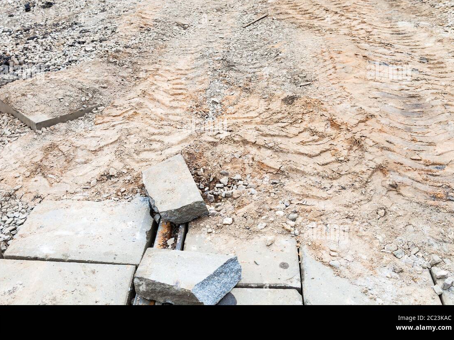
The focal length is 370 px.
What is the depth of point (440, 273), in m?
2.68
